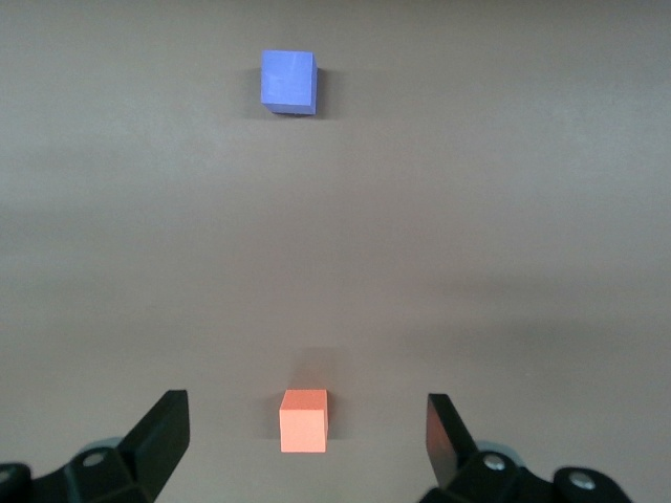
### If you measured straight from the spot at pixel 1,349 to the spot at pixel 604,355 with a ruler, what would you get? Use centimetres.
About 88.4 centimeters.

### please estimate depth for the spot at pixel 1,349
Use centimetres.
About 59.9 centimeters.

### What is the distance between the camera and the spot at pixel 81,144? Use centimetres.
About 54.9 centimeters.

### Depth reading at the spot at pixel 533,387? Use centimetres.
About 58.7 centimeters.

